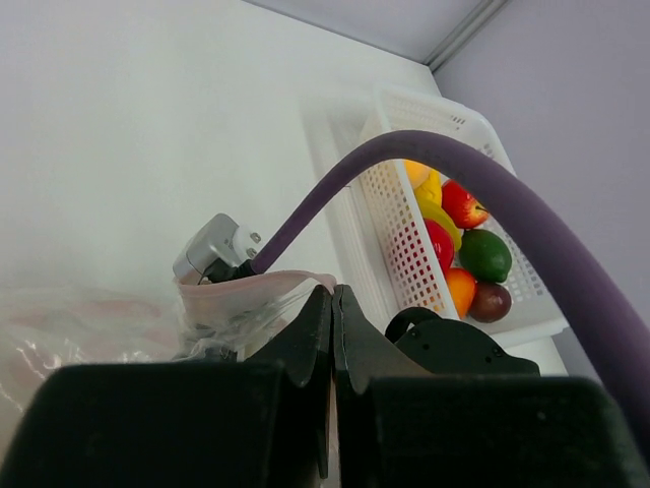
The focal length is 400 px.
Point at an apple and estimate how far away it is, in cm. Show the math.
Pixel: (461, 205)
Edge pixels: (443, 185), (477, 224)
Apparent span = √((477 - 443)² + (224 - 185)²) = 52 px
Real span ≈ 7.5 cm
Depth = focal length · real span / apparent span = 400 · 7.5 / 52 = 57.7 cm
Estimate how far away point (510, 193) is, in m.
0.076
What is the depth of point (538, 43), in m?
0.701
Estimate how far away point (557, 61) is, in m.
0.680
